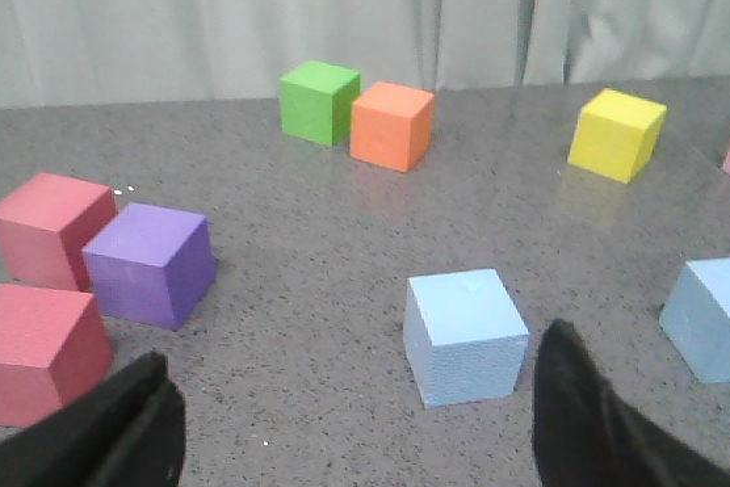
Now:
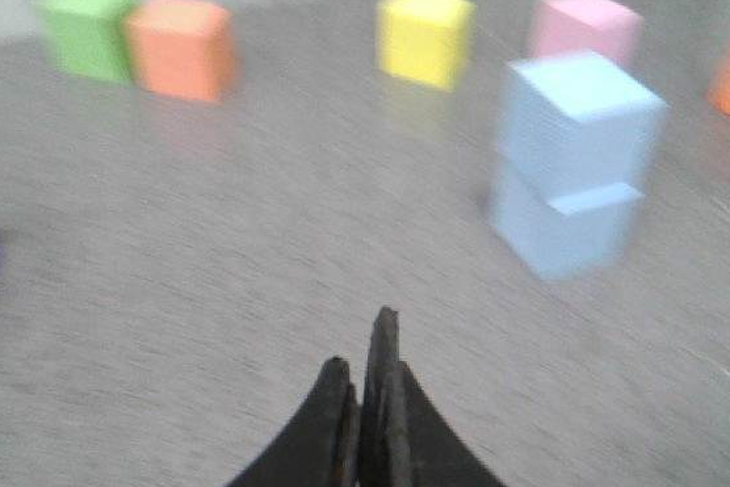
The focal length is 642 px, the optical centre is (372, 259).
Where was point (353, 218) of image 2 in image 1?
[520, 296]
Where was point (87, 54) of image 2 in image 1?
[305, 120]
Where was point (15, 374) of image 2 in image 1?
[216, 383]
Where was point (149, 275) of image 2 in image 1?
[332, 317]
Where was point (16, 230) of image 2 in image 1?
[231, 261]
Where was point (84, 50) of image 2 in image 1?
[304, 116]
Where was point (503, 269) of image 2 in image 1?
[668, 371]
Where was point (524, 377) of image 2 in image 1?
hidden
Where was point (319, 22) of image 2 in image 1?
[509, 109]
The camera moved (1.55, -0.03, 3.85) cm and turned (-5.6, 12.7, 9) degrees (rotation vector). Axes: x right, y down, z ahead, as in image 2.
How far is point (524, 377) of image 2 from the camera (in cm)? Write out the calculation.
Same point in image 1: hidden, so can't triangulate
Estimated depth ≈ 36.6 cm
